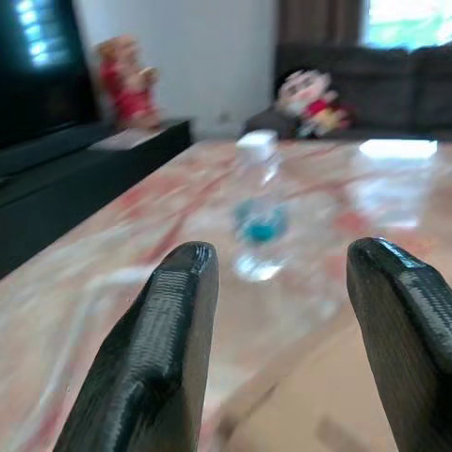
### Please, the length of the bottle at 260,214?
Somewhere around 0.144 m.

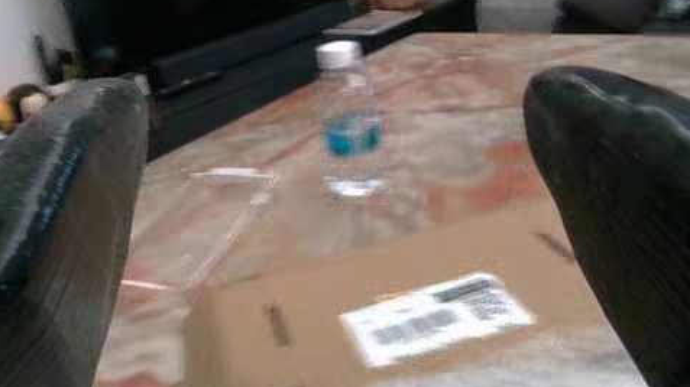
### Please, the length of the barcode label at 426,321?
Somewhere around 0.098 m.

